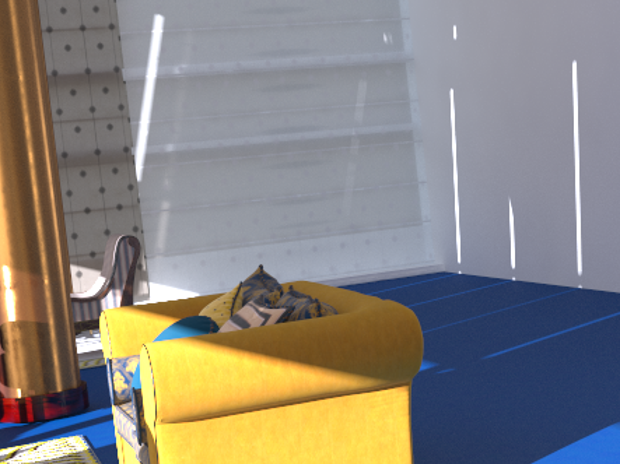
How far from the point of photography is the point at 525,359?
8.03 meters

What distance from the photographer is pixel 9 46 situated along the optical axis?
790 cm

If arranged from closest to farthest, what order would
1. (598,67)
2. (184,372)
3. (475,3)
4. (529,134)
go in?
(184,372) → (598,67) → (529,134) → (475,3)

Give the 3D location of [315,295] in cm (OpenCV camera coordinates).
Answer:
(3, 28, 551)

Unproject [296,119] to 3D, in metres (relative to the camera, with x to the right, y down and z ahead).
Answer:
(-0.15, -1.32, 14.78)

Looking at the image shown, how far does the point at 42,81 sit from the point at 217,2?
6647 mm

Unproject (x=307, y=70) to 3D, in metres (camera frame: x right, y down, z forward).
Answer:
(-0.02, -1.91, 14.80)

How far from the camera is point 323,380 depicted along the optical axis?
448 cm

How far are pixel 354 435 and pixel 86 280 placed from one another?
1002 cm

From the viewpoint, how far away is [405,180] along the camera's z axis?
15.2 meters

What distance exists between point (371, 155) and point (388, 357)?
10620 millimetres

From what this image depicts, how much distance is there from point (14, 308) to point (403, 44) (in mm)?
8229

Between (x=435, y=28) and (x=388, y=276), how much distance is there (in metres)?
2.97

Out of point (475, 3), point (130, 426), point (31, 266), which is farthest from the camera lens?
point (475, 3)

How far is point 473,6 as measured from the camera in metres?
13.3

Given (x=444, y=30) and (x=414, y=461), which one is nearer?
(x=414, y=461)

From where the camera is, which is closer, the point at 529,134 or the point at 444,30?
the point at 529,134

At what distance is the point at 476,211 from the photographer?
13.9 metres

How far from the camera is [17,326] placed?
795cm

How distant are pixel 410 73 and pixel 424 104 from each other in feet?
1.46

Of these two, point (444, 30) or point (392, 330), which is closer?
point (392, 330)

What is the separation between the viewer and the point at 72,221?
562 inches

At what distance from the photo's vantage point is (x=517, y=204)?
12.8 meters
